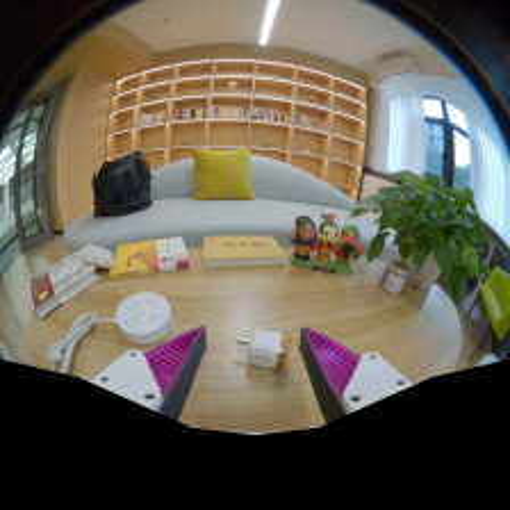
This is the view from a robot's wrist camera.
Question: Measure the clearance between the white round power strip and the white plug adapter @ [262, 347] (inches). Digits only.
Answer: 5

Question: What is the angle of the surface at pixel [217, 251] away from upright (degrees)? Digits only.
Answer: 88

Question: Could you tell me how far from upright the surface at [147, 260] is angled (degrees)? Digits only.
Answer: 89

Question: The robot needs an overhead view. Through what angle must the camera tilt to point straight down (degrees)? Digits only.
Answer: 62

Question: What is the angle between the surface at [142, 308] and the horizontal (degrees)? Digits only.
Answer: 3

